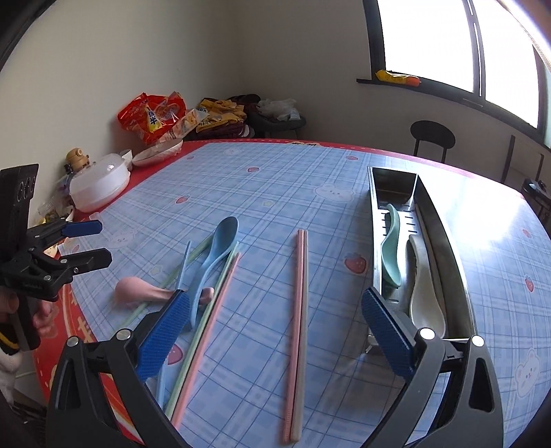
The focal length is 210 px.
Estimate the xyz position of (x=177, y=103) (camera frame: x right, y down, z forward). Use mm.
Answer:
(-393, -512, 689)

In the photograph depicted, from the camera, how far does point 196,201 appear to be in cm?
36.3

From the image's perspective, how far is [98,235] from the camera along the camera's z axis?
12.77 inches

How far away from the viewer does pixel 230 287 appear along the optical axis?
0.693 ft

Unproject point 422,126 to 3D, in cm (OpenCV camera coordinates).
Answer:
(72.1, -49.7, 75.5)

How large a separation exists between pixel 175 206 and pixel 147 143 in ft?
1.789

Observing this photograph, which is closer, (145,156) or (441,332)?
(441,332)

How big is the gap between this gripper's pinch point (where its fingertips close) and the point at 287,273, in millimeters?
91

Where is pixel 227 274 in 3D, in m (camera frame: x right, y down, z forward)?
(-0.050, 0.049, 0.223)

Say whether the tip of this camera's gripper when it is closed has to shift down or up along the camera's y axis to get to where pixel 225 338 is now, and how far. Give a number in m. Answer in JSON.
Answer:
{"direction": "down", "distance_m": 0.060}

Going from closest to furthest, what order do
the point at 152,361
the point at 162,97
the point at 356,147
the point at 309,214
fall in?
1. the point at 152,361
2. the point at 309,214
3. the point at 356,147
4. the point at 162,97

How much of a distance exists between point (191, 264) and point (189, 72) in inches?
43.34

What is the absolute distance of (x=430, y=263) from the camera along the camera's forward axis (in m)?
0.189

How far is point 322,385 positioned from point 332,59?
1345 millimetres

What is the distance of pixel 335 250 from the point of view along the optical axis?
0.772ft

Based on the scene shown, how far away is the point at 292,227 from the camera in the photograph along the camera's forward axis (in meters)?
0.278

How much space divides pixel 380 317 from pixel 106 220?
0.519m

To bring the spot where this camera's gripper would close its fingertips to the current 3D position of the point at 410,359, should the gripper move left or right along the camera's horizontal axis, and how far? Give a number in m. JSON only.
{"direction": "right", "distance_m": 0.048}

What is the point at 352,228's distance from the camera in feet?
0.855

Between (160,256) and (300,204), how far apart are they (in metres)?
0.217

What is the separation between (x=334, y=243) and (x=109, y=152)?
89.4 centimetres

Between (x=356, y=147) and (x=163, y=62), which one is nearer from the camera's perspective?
(x=356, y=147)

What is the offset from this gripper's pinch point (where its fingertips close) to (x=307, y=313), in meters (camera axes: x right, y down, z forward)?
(0.029, 0.039, 0.049)

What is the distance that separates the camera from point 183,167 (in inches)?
20.80

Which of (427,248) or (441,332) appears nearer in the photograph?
(441,332)

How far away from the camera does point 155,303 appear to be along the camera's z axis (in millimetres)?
200

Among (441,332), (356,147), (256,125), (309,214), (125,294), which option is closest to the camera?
(441,332)
